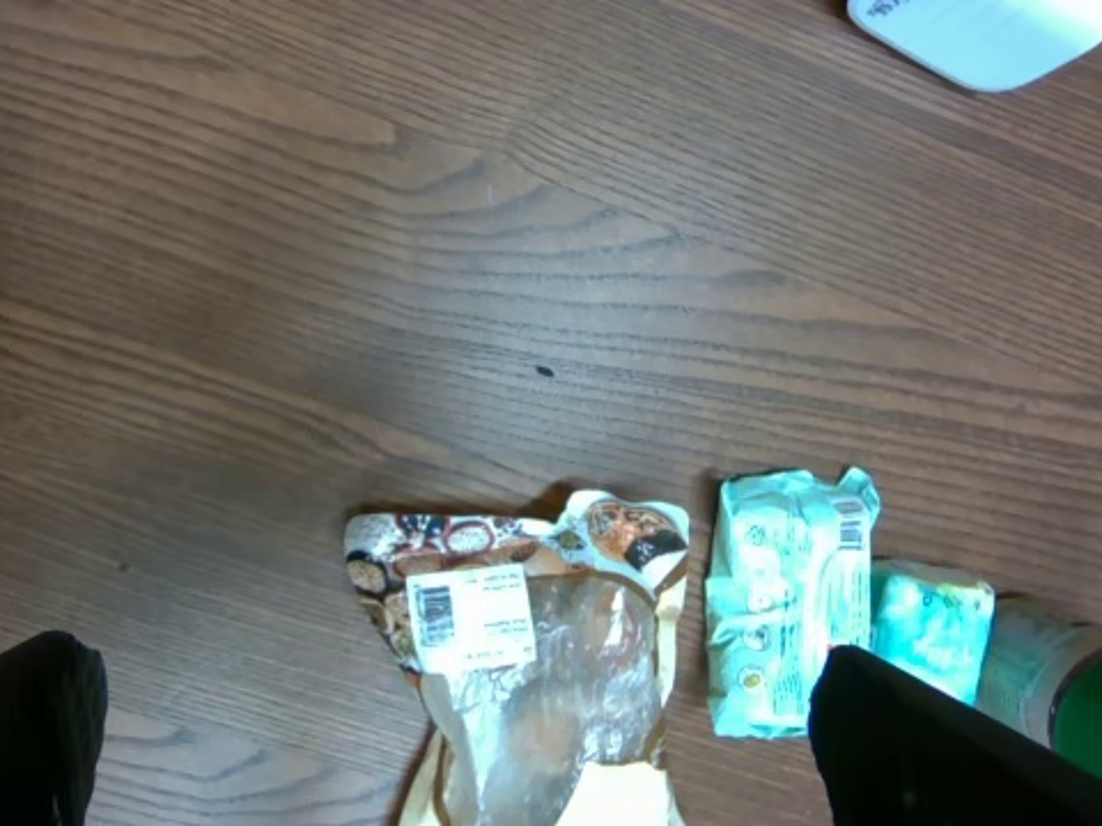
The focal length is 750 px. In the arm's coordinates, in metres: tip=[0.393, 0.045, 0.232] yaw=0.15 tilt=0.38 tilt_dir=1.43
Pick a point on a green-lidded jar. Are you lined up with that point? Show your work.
Green-lidded jar: at (1080, 687)
Going straight down, the gripper lands at: (391, 439)
Gap right in the image ~ 0.280 m
Gap up in the image ~ -0.095 m
Image right, in the arm's axes = (cos(yaw), sin(yaw)) = (cos(0.15), sin(0.15)) = (0.989, 0.149)
Image up, in the arm's axes = (-sin(yaw), cos(yaw)) = (-0.149, 0.989)
Move = gap right * image right + gap up * image up = 0.280 * (0.989, 0.149) + (-0.095) * (-0.149, 0.989) = (0.291, -0.052) m
New position = tip + move = (0.393, 0.045) + (0.291, -0.052) = (0.684, -0.007) m
Distance to move = sqrt(0.291**2 + (-0.052)**2) = 0.296 m
Lined up (within 0.02 m)? 0.296 >= 0.02, so no
